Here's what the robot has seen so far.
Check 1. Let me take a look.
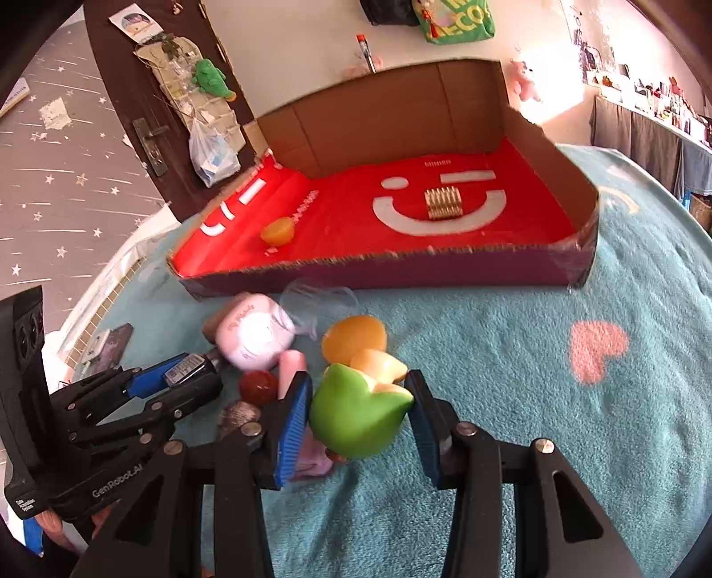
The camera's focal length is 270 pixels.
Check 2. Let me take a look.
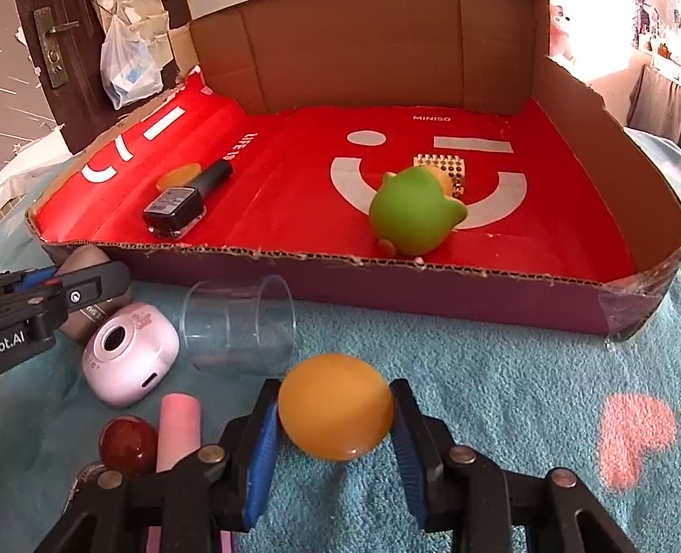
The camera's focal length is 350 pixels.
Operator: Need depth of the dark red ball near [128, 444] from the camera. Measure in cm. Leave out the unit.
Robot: 10.0
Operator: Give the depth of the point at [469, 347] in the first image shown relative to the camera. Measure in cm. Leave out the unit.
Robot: 14.4
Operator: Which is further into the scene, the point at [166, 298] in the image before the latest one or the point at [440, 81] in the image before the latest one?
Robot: point at [166, 298] in the image before the latest one
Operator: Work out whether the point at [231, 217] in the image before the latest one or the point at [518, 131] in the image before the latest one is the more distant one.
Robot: point at [231, 217] in the image before the latest one
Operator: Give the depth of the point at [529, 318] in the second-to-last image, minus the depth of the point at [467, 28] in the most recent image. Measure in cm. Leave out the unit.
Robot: -10.1
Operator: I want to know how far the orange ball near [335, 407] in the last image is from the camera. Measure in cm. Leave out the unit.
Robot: 10.3
